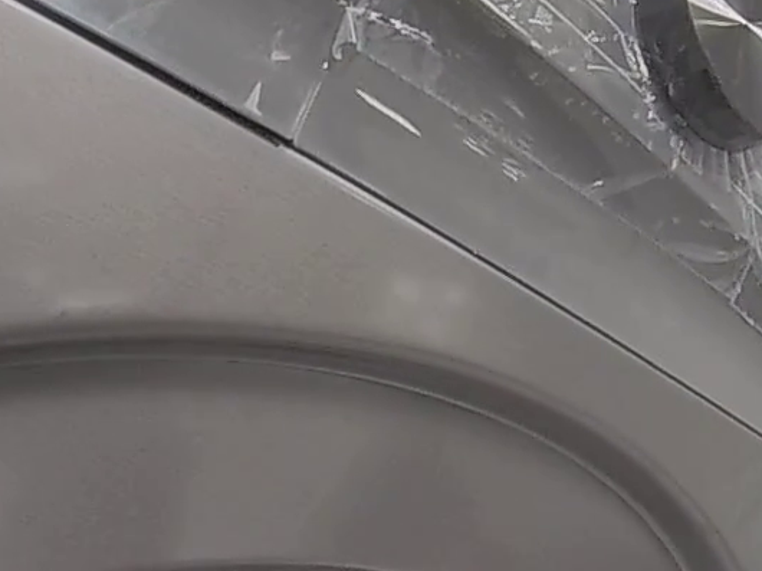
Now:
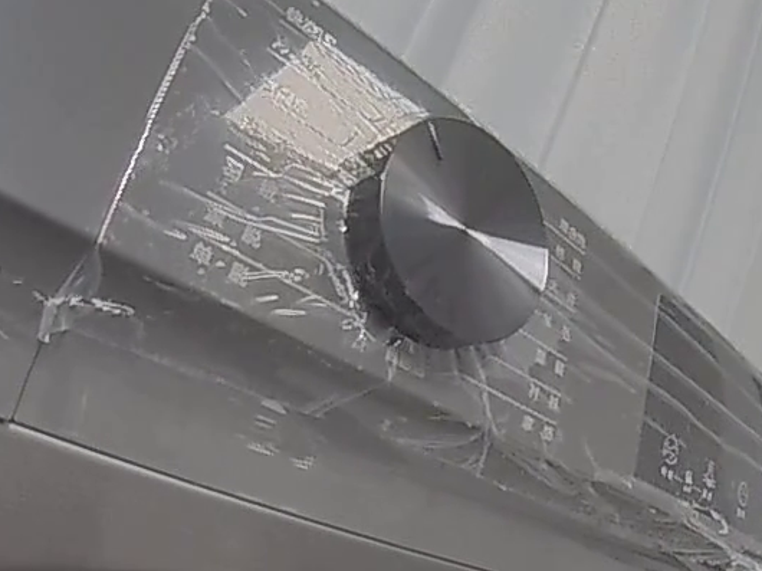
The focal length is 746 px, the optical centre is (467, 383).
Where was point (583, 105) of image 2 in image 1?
hidden
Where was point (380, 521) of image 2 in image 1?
[643, 335]
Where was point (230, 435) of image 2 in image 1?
[514, 205]
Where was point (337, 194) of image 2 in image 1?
out of view
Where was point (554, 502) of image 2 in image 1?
out of view
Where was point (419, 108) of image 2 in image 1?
out of view
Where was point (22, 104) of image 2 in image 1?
out of view
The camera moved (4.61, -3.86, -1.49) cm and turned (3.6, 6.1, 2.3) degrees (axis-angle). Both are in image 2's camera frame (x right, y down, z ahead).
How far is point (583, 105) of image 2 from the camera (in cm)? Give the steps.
Match in image 1: hidden, so can't triangulate
Estimated depth ~ 101.3 cm
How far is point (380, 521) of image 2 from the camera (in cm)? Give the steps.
Match in image 1: (643, 335)
Lens distortion: small
Without the rotation = (643, 335) rotated by (-3.6, -6.1, -2.3) degrees = (560, 377)
Shift in x = 560 - 380 = 180 px
Pixels from centre = 560 - 467 = 93 px
Depth = (focal length * move right - pixels from centre * move ahead) / shift = (746 * 4.61 - 93 * (-1.49)) / 180 = (3439.06 - (-138.57)) / 180 = 3577.63 / 180 = 19.9 cm
